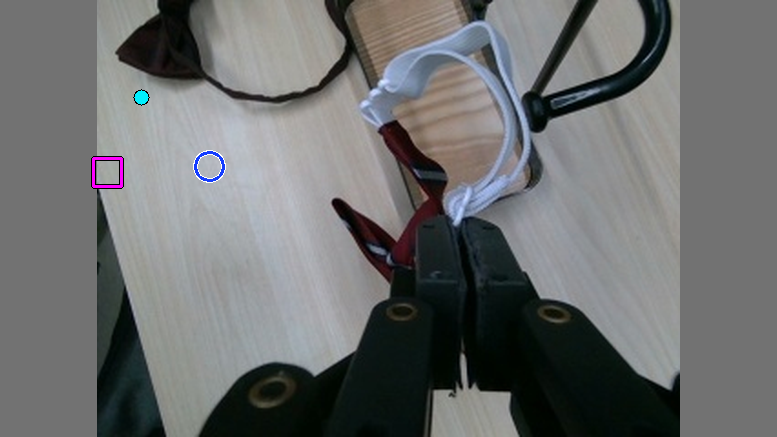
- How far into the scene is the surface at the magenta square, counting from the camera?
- 32.9 cm
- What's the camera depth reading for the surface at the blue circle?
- 32.5 cm
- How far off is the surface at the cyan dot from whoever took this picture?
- 33.5 cm
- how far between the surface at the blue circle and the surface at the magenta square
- 8.1 cm
